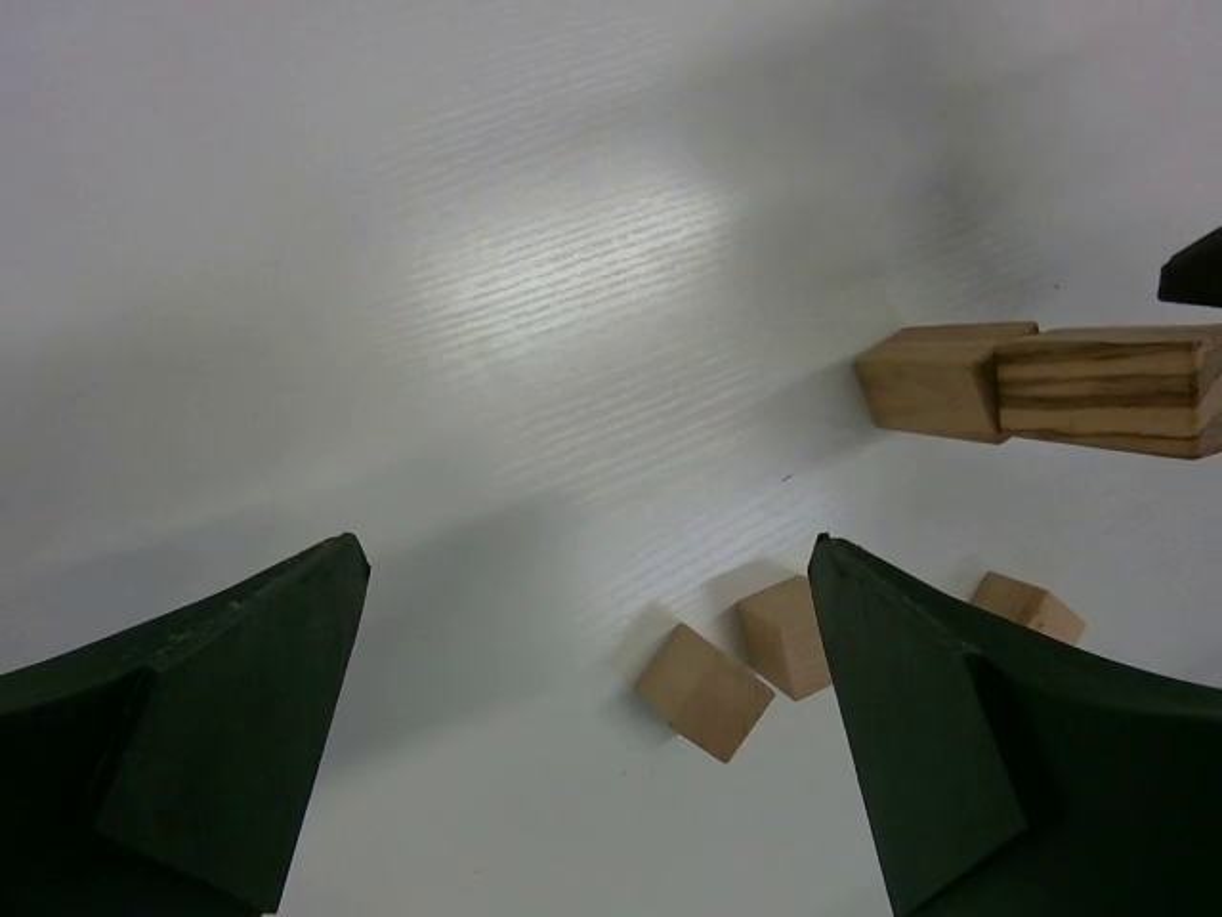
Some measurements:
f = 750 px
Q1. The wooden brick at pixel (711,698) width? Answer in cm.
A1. Maybe 4.1 centimeters.

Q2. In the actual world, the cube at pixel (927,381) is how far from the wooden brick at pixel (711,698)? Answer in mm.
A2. Around 128 millimeters, point to point.

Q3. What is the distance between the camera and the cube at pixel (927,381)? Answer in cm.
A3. Approximately 24.9 centimeters.

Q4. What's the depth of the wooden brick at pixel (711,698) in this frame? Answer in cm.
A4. Approximately 24.8 centimeters.

